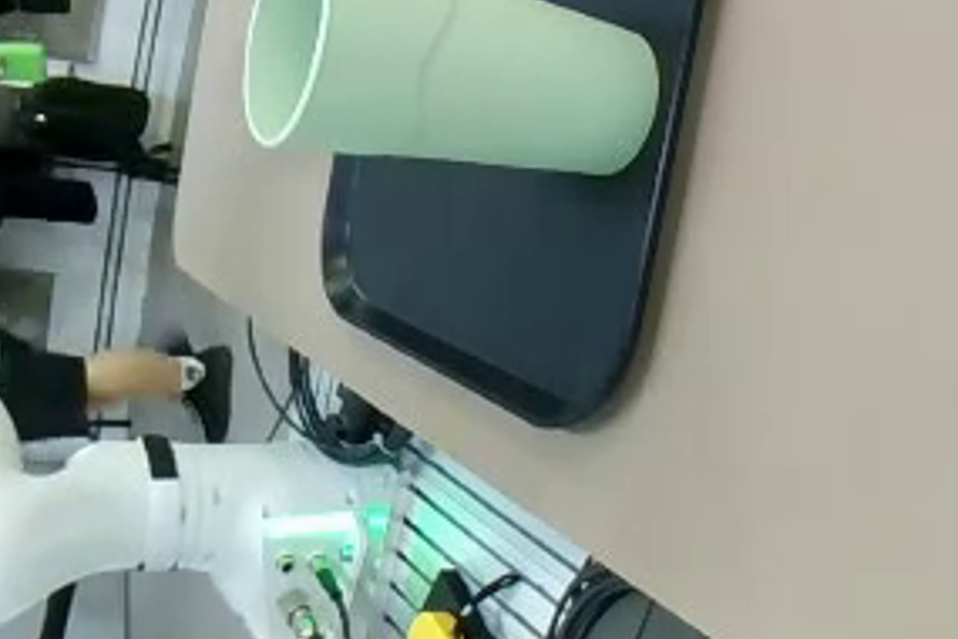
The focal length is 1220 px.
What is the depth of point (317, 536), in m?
1.016
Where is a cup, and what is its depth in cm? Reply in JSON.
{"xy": [384, 52], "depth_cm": 43.1}
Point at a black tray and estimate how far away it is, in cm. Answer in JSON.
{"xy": [502, 274], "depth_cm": 61.1}
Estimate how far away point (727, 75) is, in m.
0.470
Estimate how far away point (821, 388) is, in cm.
42.1
